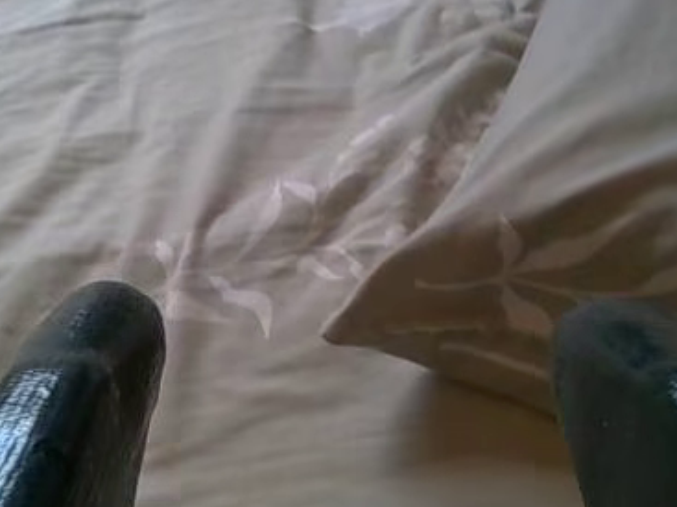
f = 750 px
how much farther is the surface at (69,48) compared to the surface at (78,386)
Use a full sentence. The surface at (69,48) is more remote from the camera than the surface at (78,386) by 47.6 cm.
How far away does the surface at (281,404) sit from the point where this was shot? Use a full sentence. The depth of the surface at (281,404) is 35.6 cm.
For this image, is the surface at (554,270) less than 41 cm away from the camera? yep
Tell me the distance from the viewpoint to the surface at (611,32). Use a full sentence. The distance between the lens and the surface at (611,32) is 34.2 cm.
